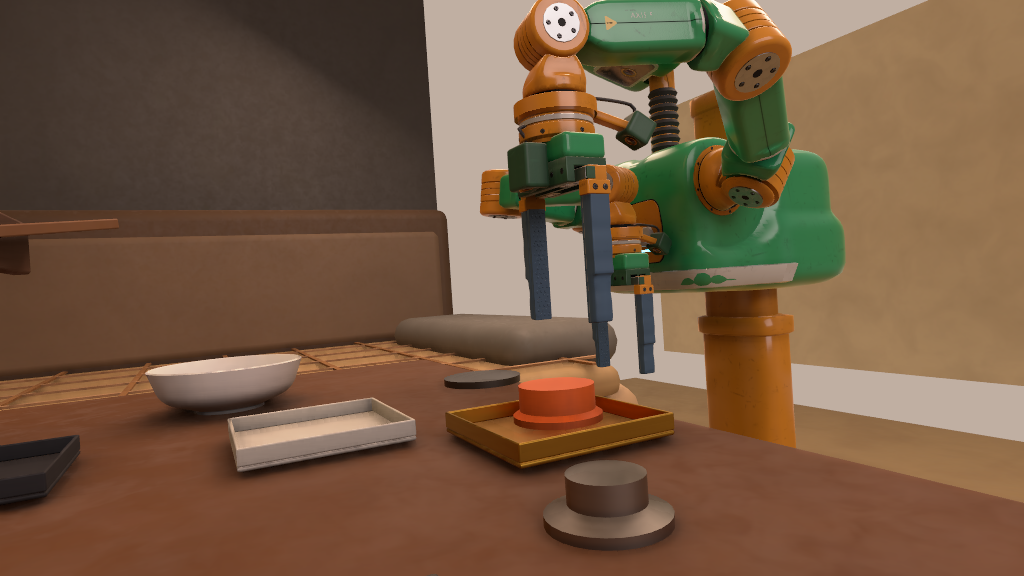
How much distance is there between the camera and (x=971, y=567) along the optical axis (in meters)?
0.255

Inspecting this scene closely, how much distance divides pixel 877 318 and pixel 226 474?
5.515 meters

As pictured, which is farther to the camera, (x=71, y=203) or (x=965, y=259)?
(x=965, y=259)

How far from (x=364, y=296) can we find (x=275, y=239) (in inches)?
19.88

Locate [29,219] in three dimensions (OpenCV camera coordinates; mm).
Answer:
(-1971, -280, 2483)

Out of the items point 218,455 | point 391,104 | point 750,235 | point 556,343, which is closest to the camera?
point 218,455

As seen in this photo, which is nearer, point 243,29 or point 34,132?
point 34,132

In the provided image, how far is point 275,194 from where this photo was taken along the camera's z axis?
321.8cm

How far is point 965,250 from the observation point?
436.3cm

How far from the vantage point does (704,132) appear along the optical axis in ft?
3.301

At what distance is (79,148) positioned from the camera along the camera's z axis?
2.828 metres

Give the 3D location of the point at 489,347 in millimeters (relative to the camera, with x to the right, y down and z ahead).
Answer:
(-73, 193, 1970)

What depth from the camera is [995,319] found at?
13.861ft

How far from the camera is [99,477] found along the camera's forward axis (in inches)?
18.96

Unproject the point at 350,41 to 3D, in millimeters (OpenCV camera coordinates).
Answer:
(-909, -1387, 3422)

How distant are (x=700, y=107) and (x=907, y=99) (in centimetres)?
468.5

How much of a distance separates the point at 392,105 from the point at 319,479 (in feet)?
11.010

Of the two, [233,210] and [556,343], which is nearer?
[556,343]

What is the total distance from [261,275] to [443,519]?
2.777 m

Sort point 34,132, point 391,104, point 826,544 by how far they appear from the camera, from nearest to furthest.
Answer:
point 826,544 → point 34,132 → point 391,104

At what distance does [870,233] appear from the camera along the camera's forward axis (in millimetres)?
4966

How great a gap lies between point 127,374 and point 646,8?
8.240ft

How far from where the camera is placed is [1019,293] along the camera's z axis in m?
4.093
